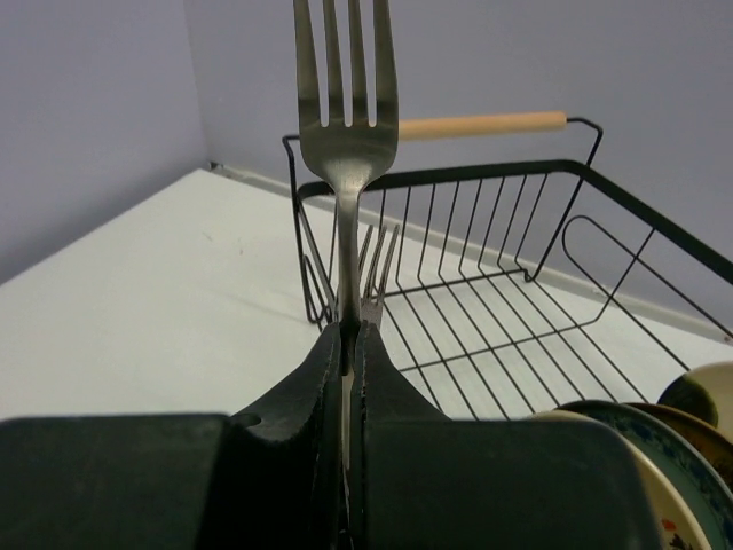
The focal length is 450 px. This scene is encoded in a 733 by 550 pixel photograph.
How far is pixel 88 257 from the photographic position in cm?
50.9

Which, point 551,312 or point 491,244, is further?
point 491,244

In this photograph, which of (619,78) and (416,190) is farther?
(416,190)

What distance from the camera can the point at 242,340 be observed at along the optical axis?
1.439ft

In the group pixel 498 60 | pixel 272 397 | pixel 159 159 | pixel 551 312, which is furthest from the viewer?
pixel 159 159

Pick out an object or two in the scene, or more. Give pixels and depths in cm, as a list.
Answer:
- silver fork [351,151]: 14.3 cm

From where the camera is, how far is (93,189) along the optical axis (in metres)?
0.558

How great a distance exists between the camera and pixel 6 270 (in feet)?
1.620

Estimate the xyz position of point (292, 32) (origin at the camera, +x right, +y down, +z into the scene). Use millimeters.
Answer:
(-91, -294, 539)

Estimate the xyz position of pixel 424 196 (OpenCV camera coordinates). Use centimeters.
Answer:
(7.1, -10.4, 57.6)

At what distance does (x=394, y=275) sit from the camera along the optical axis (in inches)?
20.46

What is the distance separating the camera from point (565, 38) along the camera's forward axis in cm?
42.3

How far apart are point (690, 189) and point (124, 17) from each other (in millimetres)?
647

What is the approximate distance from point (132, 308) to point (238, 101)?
33.6cm

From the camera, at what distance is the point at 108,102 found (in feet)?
1.760

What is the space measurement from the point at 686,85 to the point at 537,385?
0.996 feet

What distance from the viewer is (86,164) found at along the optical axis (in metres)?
0.539

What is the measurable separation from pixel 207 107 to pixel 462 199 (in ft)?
1.313
